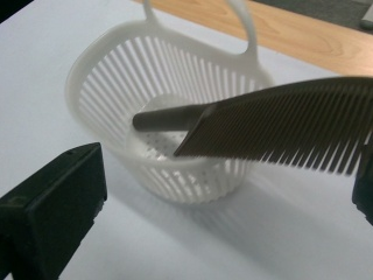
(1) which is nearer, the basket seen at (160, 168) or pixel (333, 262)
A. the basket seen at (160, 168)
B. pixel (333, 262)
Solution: A
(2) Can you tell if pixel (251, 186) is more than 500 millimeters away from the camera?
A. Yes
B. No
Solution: B
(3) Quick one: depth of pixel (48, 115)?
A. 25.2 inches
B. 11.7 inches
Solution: B
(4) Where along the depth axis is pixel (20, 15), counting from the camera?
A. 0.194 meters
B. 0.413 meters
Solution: B
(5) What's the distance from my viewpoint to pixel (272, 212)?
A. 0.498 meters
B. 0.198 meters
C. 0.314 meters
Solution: B
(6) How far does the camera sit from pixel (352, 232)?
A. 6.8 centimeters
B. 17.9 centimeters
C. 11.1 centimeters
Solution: B
